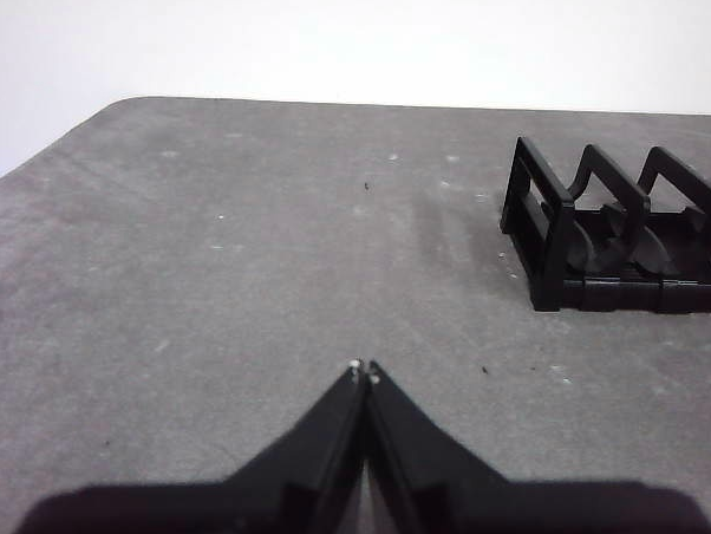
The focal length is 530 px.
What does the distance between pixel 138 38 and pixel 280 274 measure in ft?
1.688

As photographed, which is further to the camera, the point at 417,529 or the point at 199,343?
the point at 199,343

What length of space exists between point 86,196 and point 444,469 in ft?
1.587

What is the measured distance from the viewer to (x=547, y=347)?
325mm

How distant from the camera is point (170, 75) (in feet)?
2.451

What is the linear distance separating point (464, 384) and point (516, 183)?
19.6cm

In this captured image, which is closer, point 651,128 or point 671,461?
point 671,461

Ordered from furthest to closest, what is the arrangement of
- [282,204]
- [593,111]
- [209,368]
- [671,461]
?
1. [593,111]
2. [282,204]
3. [209,368]
4. [671,461]

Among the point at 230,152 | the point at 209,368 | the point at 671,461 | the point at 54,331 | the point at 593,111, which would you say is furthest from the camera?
the point at 593,111

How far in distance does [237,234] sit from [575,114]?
1.754 feet

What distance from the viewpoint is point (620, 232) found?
1.277ft

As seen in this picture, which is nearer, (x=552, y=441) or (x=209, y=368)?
(x=552, y=441)

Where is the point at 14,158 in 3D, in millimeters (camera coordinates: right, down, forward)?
(-506, -161, 811)

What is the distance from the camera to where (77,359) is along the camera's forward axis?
305 millimetres

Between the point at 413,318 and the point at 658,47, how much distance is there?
613mm

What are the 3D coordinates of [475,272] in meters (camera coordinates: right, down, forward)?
(0.089, 0.004, 0.396)

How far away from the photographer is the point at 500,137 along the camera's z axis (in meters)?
0.653

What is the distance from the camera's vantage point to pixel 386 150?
1.979 ft

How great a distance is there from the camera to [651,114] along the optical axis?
74.7cm

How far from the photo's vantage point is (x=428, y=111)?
737 millimetres

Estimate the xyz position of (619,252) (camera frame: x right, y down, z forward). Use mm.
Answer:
(175, -10, 354)

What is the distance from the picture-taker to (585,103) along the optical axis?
0.757 metres

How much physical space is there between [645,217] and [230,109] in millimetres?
549
